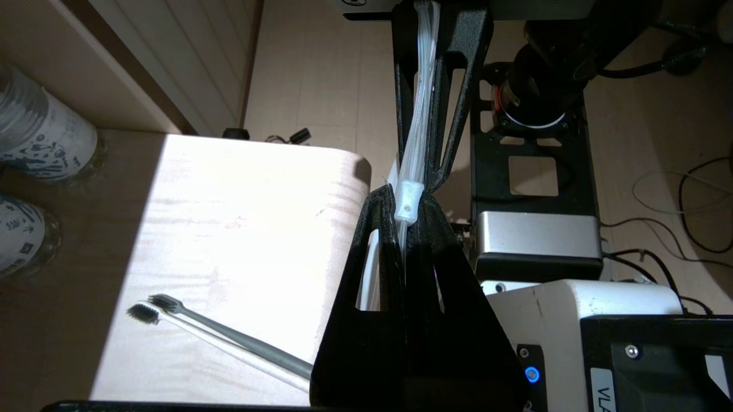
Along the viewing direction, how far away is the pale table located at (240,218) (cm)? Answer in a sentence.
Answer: Measured from the camera, the pale table located at (240,218) is 35.1 cm away.
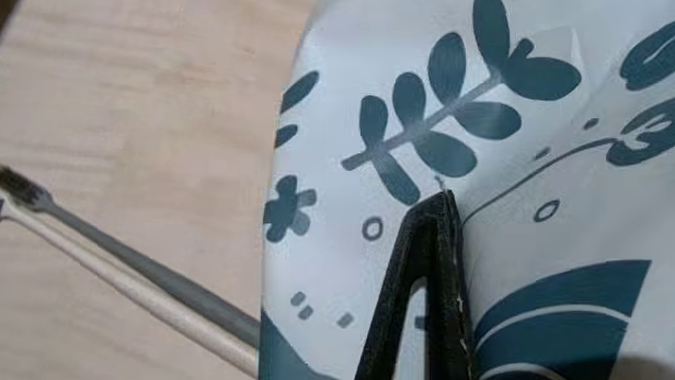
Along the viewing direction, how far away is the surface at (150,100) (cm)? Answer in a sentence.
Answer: Measured from the camera, the surface at (150,100) is 35.4 cm away.
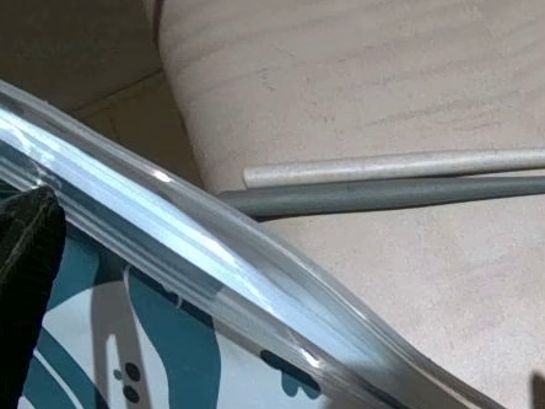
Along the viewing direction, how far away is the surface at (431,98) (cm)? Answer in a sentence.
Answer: Measured from the camera, the surface at (431,98) is 31.1 cm away.
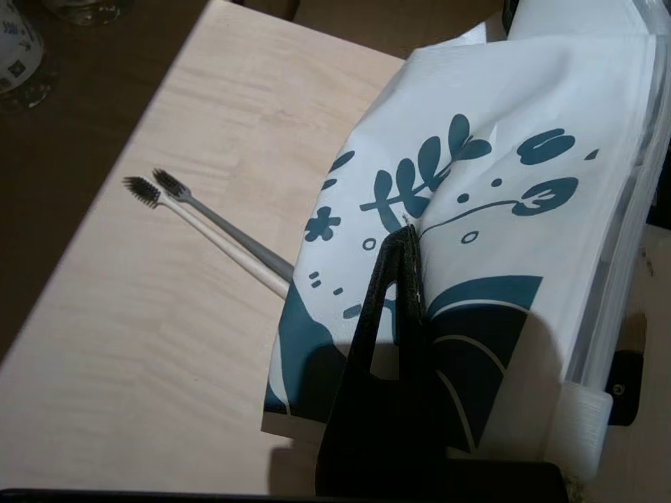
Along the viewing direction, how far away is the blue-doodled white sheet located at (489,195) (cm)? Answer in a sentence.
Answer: Measured from the camera, the blue-doodled white sheet located at (489,195) is 10.1 cm away.
